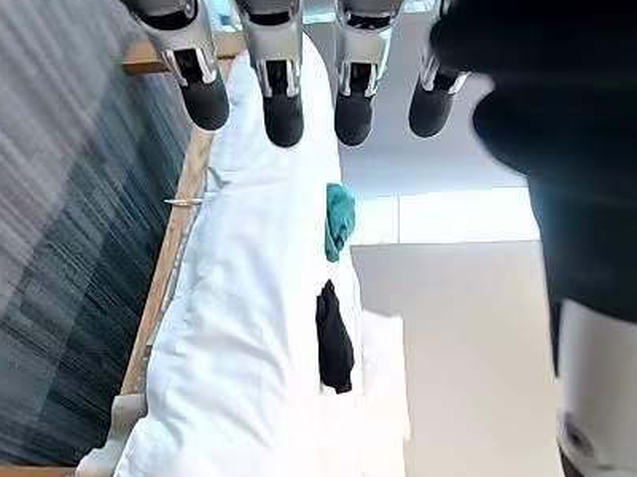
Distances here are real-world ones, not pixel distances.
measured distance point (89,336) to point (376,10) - 1030 millimeters
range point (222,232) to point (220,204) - 66 millimeters
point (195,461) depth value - 559 millimeters
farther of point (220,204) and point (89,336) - point (89,336)
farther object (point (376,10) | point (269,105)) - point (269,105)
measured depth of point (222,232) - 791 millimeters
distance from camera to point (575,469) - 95 millimeters
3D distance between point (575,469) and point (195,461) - 539 millimeters
